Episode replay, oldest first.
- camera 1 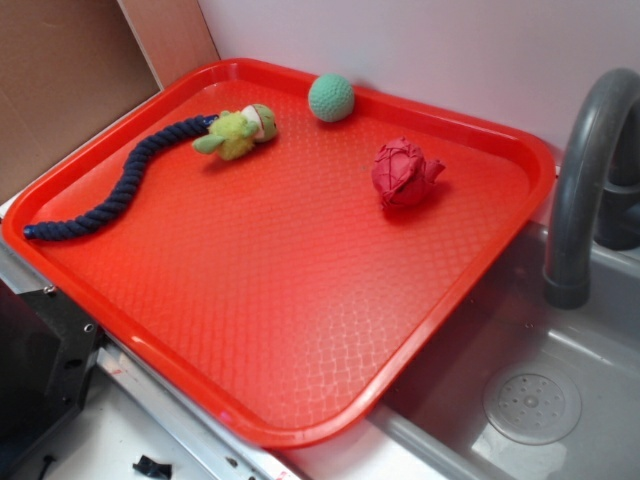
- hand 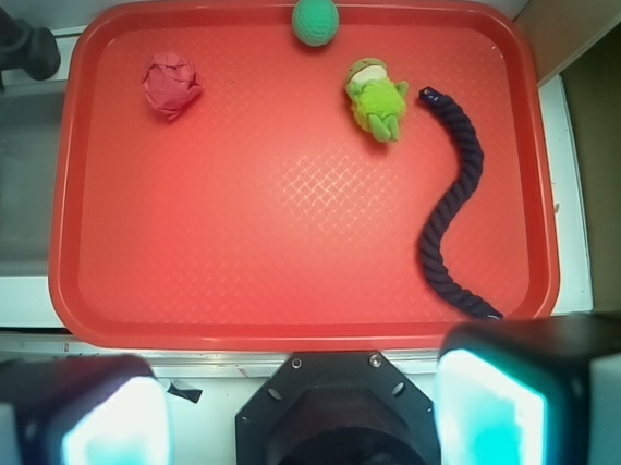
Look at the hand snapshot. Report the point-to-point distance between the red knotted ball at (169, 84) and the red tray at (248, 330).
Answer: 0.203 metres
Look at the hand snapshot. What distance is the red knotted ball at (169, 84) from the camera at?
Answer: 0.275 metres
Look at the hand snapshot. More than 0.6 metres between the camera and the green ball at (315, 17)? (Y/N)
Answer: N
